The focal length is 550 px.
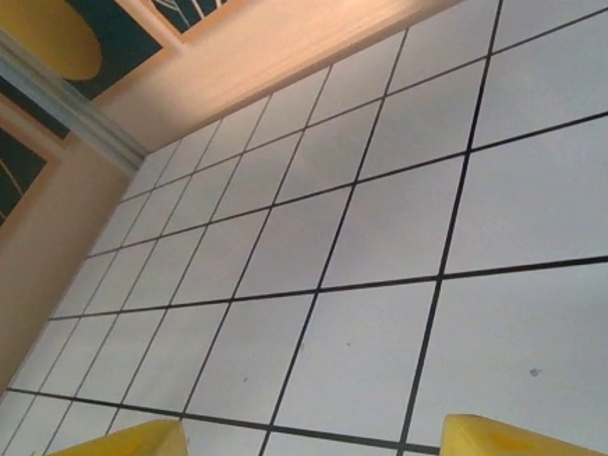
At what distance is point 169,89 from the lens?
77.8 centimetres

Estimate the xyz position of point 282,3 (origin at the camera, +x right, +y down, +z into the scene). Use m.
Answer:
(-0.024, -0.243, 0.602)

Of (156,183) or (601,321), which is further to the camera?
(156,183)

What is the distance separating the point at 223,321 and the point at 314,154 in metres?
0.18

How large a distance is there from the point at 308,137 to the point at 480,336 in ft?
1.03

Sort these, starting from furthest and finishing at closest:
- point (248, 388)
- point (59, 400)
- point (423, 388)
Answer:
point (59, 400), point (248, 388), point (423, 388)

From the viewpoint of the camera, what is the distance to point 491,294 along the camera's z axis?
11.56 inches

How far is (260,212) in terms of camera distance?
0.52 m

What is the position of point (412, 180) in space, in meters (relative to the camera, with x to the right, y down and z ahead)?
(0.077, -0.034, 0.397)

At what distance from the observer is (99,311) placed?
25.22 inches

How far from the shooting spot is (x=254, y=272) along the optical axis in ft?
1.52

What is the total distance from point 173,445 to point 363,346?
0.844ft

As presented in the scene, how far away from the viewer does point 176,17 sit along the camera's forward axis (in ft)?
2.19

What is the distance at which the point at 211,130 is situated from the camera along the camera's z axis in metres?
0.75

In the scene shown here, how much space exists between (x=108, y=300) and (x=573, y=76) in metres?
0.53

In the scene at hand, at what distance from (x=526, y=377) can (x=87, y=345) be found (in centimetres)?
49.8

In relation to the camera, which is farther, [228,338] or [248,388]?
[228,338]

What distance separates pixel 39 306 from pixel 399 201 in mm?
602

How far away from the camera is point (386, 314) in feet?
1.10

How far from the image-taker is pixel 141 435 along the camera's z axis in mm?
81

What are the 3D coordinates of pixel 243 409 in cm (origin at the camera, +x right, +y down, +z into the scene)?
(-4.1, 12.3, 36.9)

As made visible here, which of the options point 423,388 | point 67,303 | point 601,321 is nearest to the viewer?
point 601,321

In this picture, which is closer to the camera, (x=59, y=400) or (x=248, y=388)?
(x=248, y=388)
